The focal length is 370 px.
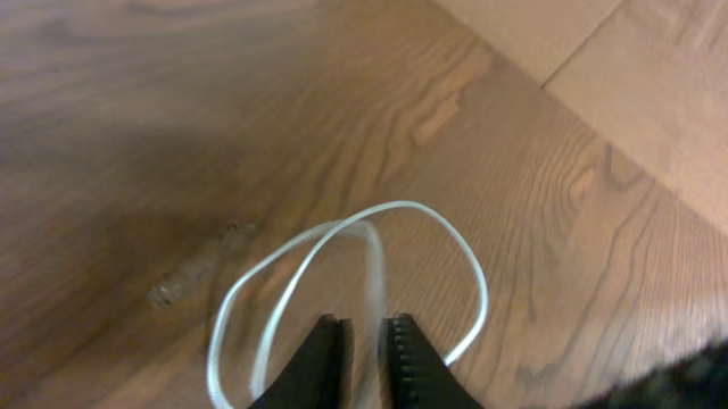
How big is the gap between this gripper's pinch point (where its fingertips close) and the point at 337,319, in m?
0.17

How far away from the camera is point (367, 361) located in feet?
0.82

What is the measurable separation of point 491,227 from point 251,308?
0.760 feet

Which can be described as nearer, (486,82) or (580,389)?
(580,389)

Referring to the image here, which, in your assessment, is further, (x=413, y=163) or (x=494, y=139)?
(x=494, y=139)

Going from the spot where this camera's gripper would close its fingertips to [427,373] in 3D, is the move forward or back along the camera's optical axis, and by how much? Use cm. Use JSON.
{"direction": "back", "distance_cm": 3.0}

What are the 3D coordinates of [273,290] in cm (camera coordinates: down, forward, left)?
(5.9, 25.3, 6.4)

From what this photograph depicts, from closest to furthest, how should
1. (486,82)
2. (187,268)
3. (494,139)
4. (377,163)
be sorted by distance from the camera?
(187,268)
(377,163)
(494,139)
(486,82)

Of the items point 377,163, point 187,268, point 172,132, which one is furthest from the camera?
point 377,163

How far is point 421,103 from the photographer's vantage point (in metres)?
0.42

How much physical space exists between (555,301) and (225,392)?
0.28m

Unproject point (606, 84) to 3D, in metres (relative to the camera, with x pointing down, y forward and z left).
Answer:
(-0.164, 0.499, -0.327)

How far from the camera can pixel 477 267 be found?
0.33 metres

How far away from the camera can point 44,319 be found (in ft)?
0.66

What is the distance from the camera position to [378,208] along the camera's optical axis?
0.32 m

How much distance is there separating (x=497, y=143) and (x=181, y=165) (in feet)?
1.09

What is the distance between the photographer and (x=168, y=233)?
0.810 feet

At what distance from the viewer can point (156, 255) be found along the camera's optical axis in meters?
0.24

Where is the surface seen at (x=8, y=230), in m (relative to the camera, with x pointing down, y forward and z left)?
(0.015, 0.215, 0.210)

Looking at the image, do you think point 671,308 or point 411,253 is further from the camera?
point 671,308

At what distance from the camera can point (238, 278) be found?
0.25 metres

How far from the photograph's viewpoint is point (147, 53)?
31.6cm

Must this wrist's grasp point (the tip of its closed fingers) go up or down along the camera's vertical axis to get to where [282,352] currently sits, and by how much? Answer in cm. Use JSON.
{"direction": "down", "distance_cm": 6.1}

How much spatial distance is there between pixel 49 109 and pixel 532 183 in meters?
0.44

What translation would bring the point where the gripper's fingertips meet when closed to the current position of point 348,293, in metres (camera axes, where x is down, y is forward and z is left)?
(0.031, 0.175, 0.012)

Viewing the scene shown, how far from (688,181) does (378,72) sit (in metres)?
0.46

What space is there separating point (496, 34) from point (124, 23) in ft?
1.55
